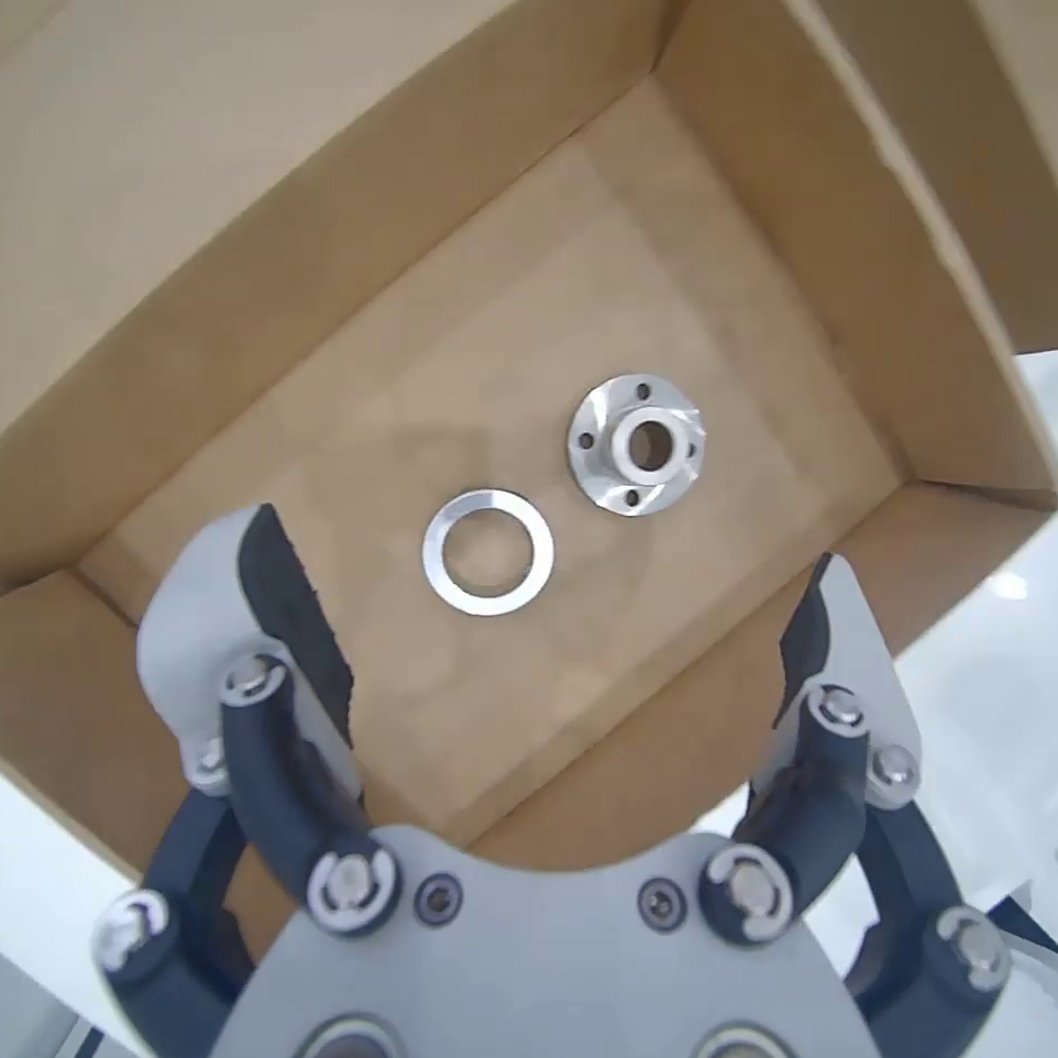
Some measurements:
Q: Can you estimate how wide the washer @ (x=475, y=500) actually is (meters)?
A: 0.050
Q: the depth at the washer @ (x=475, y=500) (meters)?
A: 0.199
